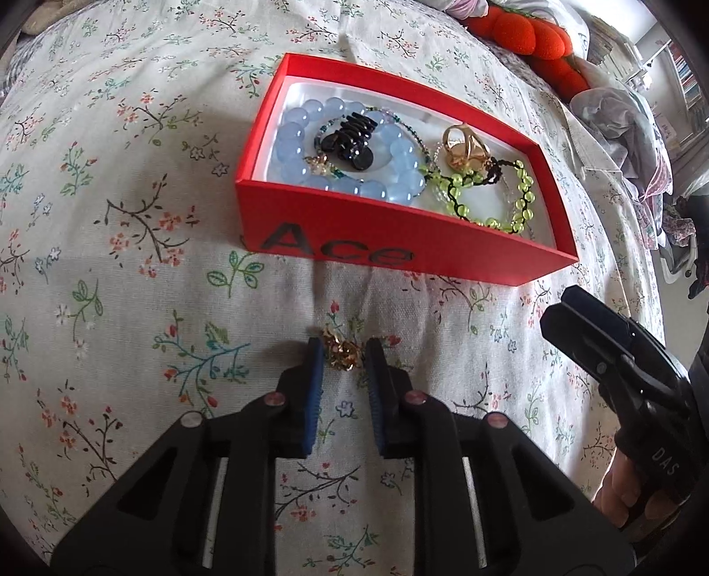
Question: Between the red box at (399,254) and the spot at (534,437), what's the distance?
Answer: 172 mm

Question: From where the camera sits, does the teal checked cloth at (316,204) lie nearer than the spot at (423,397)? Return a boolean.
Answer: I can't tell, because I don't see any teal checked cloth.

